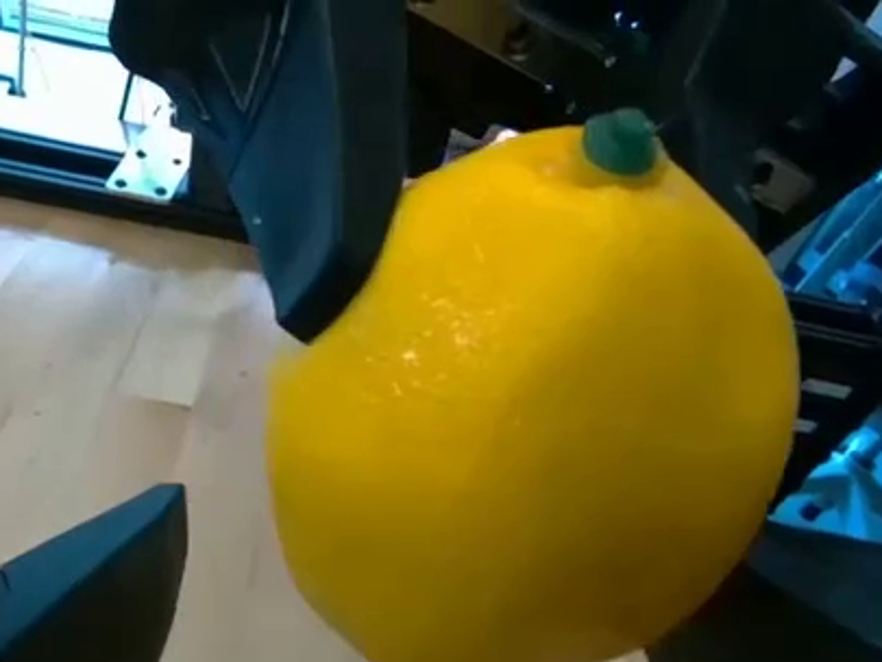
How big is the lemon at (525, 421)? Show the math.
Physical size ≈ 5.7 cm
Opposite edges: (312, 604), (744, 234)
Size in the image = √((744 - 312)² + (604 - 234)²) = 569 px
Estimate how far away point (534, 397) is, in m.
0.060
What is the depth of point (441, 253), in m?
0.065
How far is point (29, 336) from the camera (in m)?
0.435
